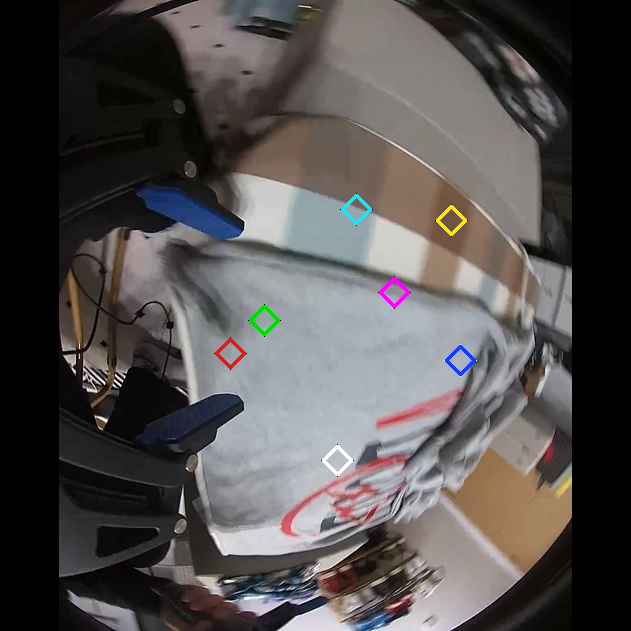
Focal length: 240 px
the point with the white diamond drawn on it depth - 22.7 cm
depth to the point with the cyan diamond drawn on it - 15.2 cm
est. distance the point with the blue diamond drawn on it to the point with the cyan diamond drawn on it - 21.4 cm
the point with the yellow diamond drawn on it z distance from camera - 18.5 cm
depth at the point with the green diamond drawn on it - 14.5 cm
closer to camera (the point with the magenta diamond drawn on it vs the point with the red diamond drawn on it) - the point with the red diamond drawn on it
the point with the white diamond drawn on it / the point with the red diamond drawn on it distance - 17.9 cm
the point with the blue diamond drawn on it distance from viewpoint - 23.9 cm
